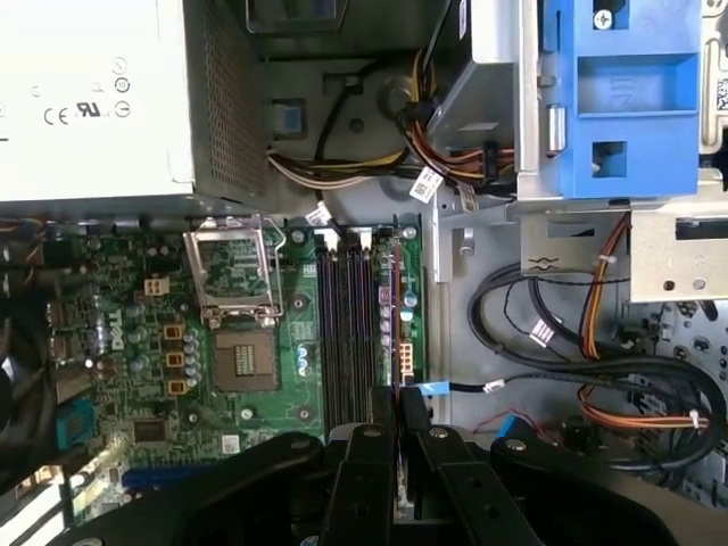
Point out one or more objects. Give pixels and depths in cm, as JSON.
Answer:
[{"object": "motherboard", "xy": [138, 330], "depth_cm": 29.1}]

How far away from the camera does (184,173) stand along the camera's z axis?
0.146 m

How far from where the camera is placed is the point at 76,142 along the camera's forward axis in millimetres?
145

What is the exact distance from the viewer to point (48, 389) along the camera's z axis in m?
0.246

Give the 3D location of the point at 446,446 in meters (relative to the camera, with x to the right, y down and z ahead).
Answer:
(0.020, 0.041, 0.110)

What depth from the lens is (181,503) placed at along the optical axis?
8.4 cm

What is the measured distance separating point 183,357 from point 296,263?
97 millimetres

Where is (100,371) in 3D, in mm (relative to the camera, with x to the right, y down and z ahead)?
(-176, 62, 297)

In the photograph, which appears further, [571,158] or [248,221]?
[248,221]

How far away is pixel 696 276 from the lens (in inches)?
5.84

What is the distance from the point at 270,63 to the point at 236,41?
0.086m

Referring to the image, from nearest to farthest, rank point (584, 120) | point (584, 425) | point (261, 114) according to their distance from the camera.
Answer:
point (584, 120), point (261, 114), point (584, 425)

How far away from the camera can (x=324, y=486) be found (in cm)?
10.6

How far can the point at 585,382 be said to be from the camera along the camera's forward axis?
274 millimetres

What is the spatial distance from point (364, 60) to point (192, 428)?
0.881 ft

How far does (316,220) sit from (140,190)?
15.6 centimetres

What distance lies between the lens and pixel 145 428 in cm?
29.9

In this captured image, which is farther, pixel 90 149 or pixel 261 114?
pixel 261 114
